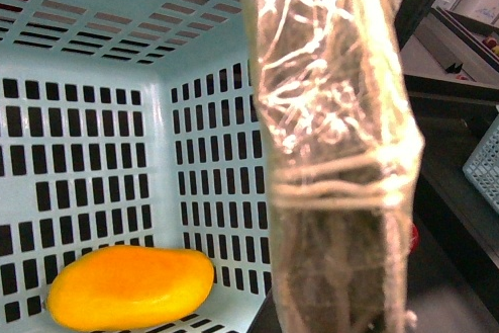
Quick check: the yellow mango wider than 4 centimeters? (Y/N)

Y

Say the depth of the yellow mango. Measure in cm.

approximately 28.6 centimeters

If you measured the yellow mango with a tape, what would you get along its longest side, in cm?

approximately 11.4 centimeters

